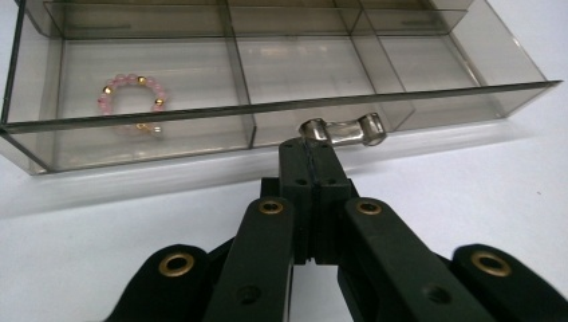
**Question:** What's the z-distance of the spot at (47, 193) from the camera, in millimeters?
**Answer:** Approximately 99 millimeters.

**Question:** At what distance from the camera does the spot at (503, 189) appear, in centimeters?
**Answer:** Approximately 13.8 centimeters.

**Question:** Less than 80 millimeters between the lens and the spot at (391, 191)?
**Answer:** No.

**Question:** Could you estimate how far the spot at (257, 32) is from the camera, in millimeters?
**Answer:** Approximately 157 millimeters.

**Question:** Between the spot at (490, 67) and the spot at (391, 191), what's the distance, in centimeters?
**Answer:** Approximately 10.9 centimeters.

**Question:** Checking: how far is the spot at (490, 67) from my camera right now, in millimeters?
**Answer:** Approximately 168 millimeters.

